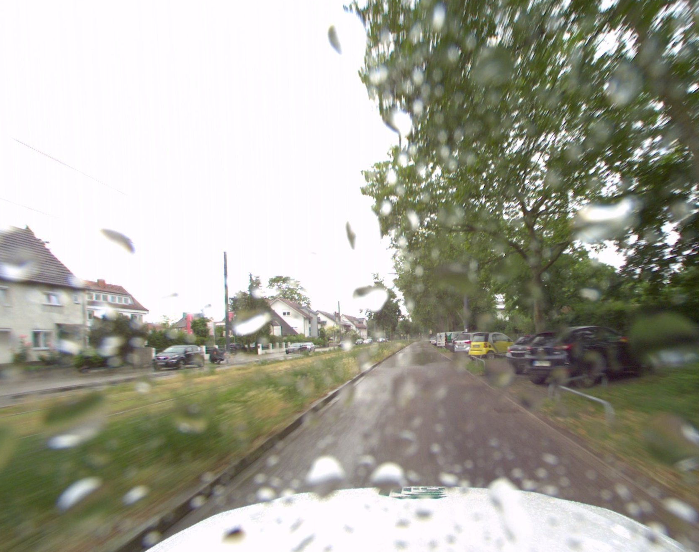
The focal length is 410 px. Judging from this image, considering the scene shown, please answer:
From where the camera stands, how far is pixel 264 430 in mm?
5990

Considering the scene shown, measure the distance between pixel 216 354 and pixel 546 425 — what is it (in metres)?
32.0

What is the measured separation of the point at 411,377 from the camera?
1395cm

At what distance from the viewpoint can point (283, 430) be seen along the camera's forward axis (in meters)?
6.39

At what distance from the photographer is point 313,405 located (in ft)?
26.9

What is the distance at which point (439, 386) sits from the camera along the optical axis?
451 inches

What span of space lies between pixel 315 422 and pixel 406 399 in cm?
290

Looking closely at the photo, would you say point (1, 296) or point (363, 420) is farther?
point (1, 296)

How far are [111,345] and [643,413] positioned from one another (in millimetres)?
31494

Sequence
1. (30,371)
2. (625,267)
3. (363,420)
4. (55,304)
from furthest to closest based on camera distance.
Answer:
(55,304) → (30,371) → (625,267) → (363,420)

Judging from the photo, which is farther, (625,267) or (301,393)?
(625,267)

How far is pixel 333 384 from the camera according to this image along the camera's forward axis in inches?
442

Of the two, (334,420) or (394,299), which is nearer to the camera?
(334,420)

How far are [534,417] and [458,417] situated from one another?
1357 mm

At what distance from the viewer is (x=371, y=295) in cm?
3442

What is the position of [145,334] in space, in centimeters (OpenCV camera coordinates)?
(-1385, 419, 3011)

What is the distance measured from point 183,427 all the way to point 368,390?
6.74 metres

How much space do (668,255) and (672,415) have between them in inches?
467

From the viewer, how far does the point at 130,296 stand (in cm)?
7155

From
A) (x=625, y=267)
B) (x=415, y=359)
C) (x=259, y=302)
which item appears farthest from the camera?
(x=259, y=302)

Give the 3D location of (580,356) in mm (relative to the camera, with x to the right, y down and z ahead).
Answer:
(5688, 1904, 9129)

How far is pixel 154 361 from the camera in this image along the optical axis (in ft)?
91.7

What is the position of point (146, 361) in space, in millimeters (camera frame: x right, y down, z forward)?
(-14847, 6430, 32182)
